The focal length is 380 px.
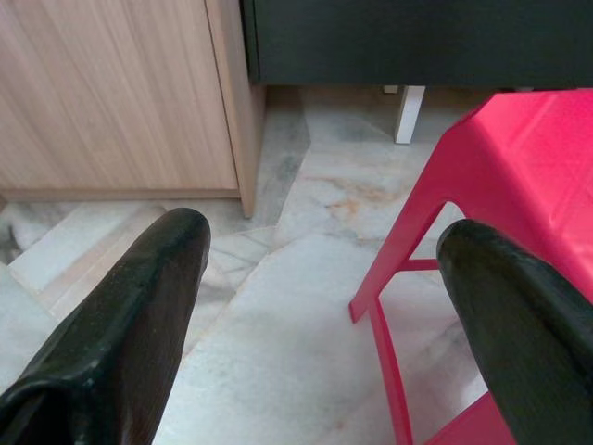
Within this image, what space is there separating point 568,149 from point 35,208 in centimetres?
97.0

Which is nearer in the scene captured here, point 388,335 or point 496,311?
point 496,311

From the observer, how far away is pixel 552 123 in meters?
0.29

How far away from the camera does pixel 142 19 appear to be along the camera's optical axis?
0.50m

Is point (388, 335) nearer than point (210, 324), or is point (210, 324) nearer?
point (388, 335)

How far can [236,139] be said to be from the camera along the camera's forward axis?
0.66m

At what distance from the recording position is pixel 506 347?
75 millimetres

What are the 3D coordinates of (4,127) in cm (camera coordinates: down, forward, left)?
(-16.0, 64.0, 50.4)

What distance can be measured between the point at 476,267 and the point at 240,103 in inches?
24.96

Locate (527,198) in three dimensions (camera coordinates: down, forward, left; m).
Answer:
(-0.014, 0.245, -0.152)

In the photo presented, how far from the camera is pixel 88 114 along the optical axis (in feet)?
2.02

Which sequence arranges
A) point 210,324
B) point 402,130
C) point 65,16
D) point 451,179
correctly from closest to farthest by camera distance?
1. point 451,179
2. point 65,16
3. point 210,324
4. point 402,130

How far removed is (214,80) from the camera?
1.862 ft

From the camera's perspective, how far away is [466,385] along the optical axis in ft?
1.98

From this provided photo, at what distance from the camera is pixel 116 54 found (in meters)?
0.54

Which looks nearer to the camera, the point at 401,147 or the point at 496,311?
the point at 496,311

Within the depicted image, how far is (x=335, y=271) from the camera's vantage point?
0.74 metres

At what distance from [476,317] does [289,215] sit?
29.58 inches

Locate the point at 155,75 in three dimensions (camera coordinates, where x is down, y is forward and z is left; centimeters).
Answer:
(-21.9, 56.3, 21.5)

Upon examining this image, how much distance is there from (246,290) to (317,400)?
0.23m

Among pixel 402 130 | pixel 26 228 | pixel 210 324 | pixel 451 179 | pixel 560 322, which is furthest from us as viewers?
pixel 402 130

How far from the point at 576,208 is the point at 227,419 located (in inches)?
21.27

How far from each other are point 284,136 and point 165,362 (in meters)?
0.97
